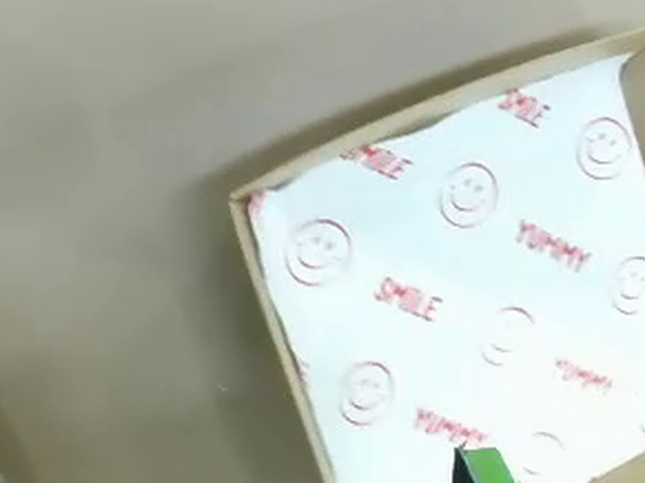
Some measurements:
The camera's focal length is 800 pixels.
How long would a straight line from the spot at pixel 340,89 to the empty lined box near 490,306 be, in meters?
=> 0.076 m.
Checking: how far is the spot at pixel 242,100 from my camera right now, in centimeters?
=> 20.2 cm.
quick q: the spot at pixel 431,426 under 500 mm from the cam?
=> Yes.
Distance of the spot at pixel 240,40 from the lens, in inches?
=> 7.9 in.
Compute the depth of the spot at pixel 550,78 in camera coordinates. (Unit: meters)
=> 0.215 m.
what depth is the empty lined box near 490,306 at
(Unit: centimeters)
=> 22.8 cm.
